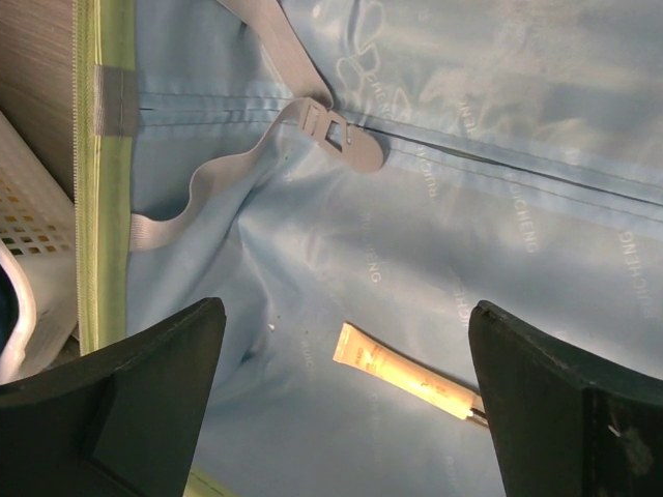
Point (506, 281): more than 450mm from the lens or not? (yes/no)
no
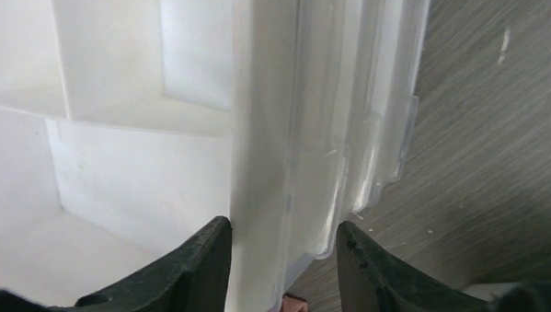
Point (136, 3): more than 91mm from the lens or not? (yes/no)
yes
